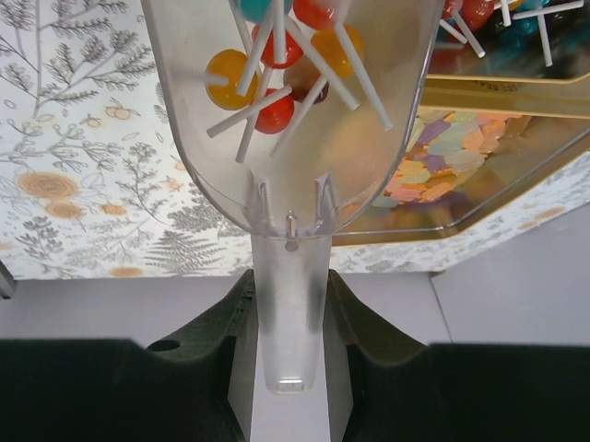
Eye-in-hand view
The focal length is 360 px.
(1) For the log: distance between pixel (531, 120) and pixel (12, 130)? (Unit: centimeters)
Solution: Roughly 36.4 cm.
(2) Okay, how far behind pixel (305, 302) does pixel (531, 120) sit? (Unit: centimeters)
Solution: Roughly 15.7 cm.
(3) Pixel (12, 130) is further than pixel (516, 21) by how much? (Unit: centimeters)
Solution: Roughly 3.4 cm.
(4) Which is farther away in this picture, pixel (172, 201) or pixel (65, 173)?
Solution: Pixel (172, 201).
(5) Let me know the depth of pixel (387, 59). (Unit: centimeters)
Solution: Roughly 8.2 cm.
